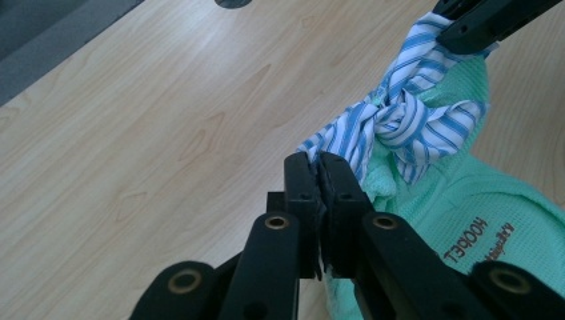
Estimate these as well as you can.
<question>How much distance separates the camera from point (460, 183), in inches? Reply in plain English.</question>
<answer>It's 8.7 inches away.</answer>
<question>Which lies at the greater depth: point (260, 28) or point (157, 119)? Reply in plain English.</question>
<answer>I'd go with point (260, 28).</answer>
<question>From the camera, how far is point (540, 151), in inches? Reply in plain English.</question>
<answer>Depth: 9.6 inches.</answer>
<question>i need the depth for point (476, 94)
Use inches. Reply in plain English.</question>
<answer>That's 5.7 inches.</answer>
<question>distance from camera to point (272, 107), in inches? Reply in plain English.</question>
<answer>It's about 10.8 inches away.</answer>
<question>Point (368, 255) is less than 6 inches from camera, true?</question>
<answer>Yes</answer>
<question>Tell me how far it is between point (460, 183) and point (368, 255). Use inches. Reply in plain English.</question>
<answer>They're about 7.7 inches apart.</answer>
